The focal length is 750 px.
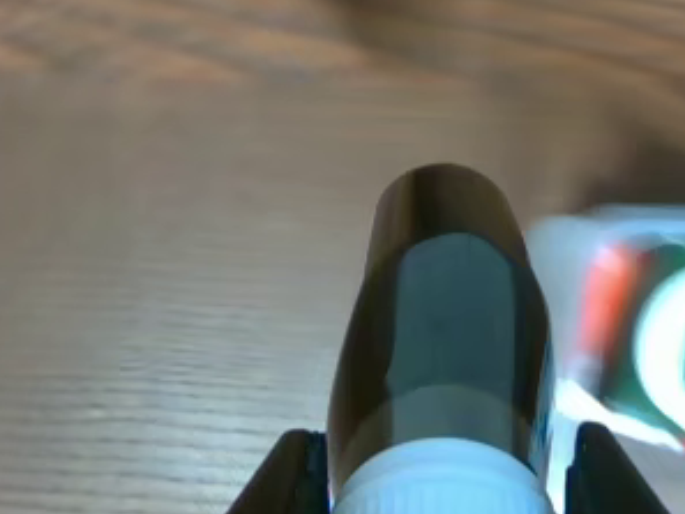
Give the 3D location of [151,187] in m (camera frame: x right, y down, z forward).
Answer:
(-0.071, -0.027, 0.292)

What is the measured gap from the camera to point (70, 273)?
0.296 metres

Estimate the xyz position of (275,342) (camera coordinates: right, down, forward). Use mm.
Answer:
(-25, 33, 301)

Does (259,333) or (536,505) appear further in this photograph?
(259,333)

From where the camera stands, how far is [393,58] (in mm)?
286

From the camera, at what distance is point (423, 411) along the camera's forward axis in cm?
8.8

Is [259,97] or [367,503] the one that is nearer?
[367,503]

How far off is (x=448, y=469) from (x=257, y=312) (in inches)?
8.87

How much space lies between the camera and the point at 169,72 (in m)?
0.286

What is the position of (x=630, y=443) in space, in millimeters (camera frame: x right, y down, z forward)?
(122, 79, 310)

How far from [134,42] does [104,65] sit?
0.046 feet

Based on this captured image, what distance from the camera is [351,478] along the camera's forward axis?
83 mm

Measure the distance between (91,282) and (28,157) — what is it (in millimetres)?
52

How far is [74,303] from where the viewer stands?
298 mm

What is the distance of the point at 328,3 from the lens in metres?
0.283

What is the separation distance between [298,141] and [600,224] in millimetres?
126

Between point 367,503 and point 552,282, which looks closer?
point 367,503

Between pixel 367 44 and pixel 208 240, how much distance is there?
0.097 metres

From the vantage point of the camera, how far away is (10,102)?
0.940ft

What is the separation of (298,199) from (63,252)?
3.55 inches

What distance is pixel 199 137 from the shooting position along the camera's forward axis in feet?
0.950
